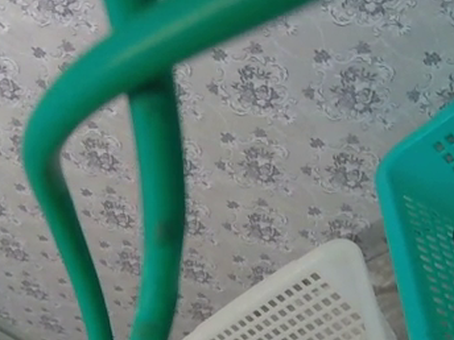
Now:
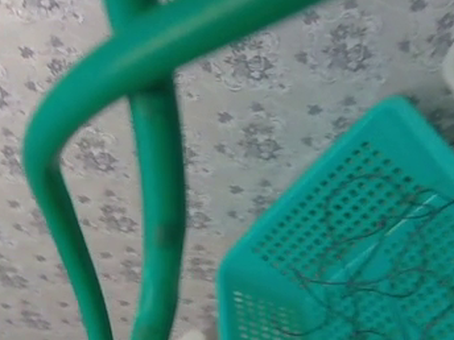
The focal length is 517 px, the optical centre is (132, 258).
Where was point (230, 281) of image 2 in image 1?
[397, 182]
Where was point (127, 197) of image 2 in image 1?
[277, 55]
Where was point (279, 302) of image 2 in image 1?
out of view
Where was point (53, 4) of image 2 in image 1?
out of view
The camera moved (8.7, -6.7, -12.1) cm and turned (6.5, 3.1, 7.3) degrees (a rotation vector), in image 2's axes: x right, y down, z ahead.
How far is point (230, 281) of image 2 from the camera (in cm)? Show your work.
Match in image 1: (397, 182)
Lens distortion: small
Corrected for the turn = (397, 182) rotated by (-6.5, -3.1, -7.3) degrees = (352, 212)
Shift in x = 352 - 230 = 122 px
Pixels from centre = 352 - 132 = 220 px
Depth = (focal length * move right - pixels from centre * move ahead) / shift = (517 * 8.7 - 220 * (-12.1)) / 122 = (4497.9 - (-2662)) / 122 = 7159.9 / 122 = 58.7 cm
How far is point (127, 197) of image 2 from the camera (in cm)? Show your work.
Match in image 1: (277, 55)
Lens distortion: small
Corrected for the turn = (277, 55) rotated by (-6.5, -3.1, -7.3) degrees = (221, 108)
Shift in x = 221 - 127 = 94 px
Pixels from centre = 221 - 132 = 89 px
Depth = (focal length * move right - pixels from centre * move ahead) / shift = (517 * 8.7 - 89 * (-12.1)) / 94 = (4497.9 - (-1076.9)) / 94 = 5574.8 / 94 = 59.3 cm
